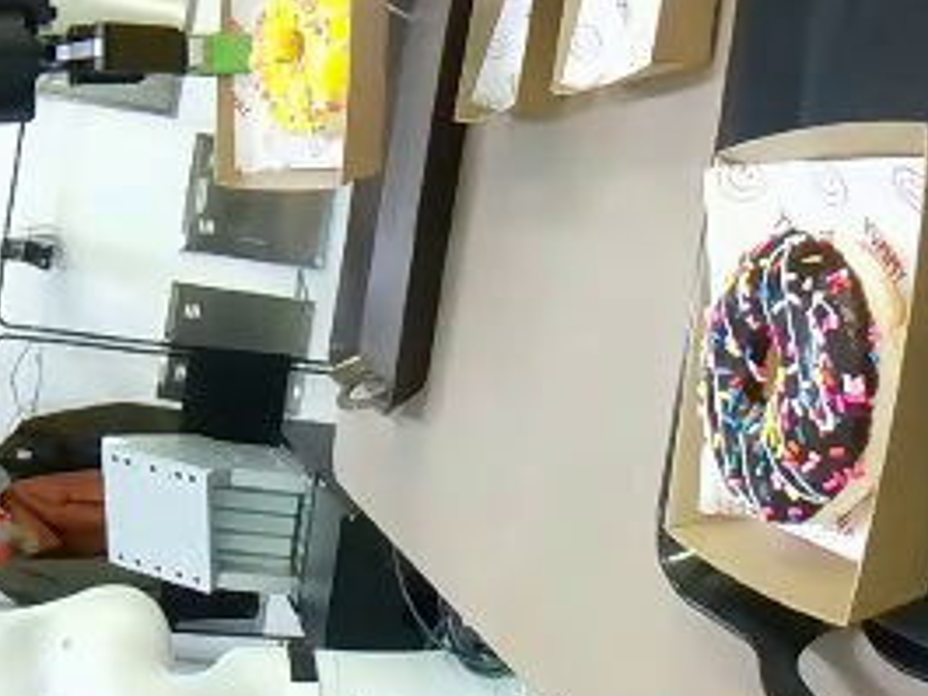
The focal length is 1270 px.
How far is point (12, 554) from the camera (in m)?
4.136
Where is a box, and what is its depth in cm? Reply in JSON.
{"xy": [817, 582], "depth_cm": 38.0}
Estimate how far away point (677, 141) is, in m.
0.583
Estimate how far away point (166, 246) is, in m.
4.593
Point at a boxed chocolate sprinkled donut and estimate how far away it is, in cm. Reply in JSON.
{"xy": [842, 267], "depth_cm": 37.3}
